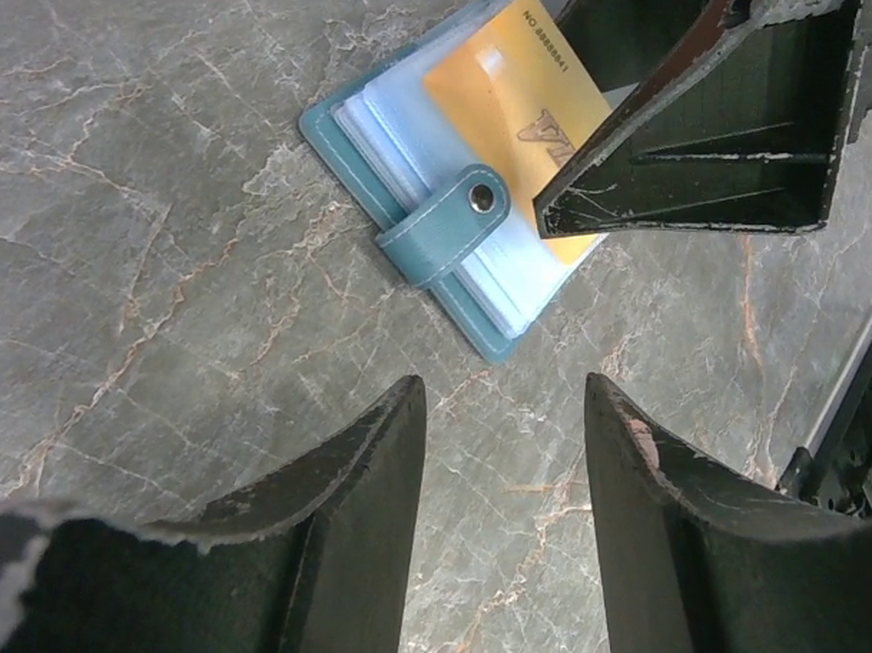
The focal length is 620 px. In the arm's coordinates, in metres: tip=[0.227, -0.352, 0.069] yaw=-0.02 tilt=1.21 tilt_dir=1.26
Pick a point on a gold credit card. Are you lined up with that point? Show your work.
Gold credit card: at (516, 95)
Going straight down, the gripper lands at: (391, 406)
Error right in the image ≈ 0.031 m
Error up in the image ≈ 0.109 m
Image right, in the arm's axes = (cos(yaw), sin(yaw)) = (cos(-0.02), sin(-0.02)) = (1.000, -0.020)
Image up, in the arm's axes = (-sin(yaw), cos(yaw)) = (0.020, 1.000)
Move = error right × image right + error up × image up = 0.031 × (1.000, -0.020) + 0.109 × (0.020, 1.000) = (0.033, 0.108) m
New position = tip + move = (0.227, -0.352) + (0.033, 0.108) = (0.260, -0.244) m
Distance to move = √(0.033² + 0.108²) = 0.113 m
Lined up (within 0.02 m)? 0.113 ≥ 0.02, so no
